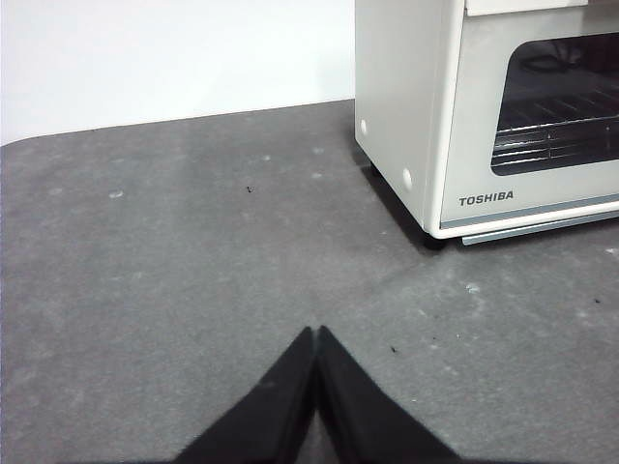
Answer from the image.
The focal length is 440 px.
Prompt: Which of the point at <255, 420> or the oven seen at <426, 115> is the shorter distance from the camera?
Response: point at <255, 420>

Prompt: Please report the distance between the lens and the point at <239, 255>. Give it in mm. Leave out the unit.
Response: 369

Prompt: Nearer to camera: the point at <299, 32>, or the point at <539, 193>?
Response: point at <539, 193>

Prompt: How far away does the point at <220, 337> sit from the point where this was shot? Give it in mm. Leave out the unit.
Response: 291

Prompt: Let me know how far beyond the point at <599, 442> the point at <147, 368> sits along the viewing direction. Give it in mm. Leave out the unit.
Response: 55

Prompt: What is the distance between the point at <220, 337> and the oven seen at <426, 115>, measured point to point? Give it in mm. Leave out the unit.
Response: 203

